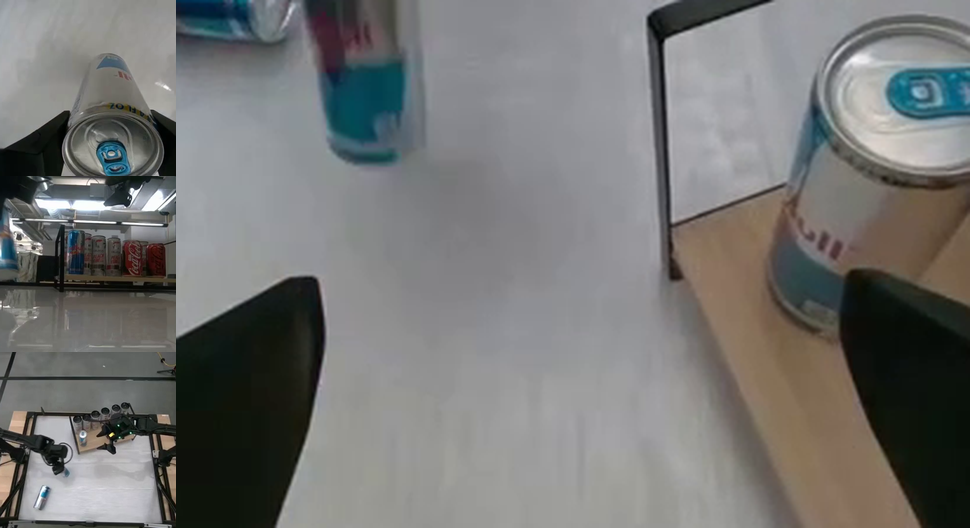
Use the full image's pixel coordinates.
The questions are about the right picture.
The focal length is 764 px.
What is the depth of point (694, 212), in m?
0.39
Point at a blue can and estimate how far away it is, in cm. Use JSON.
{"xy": [891, 174], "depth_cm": 19.2}
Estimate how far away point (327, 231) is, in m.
0.42
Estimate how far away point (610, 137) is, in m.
0.42
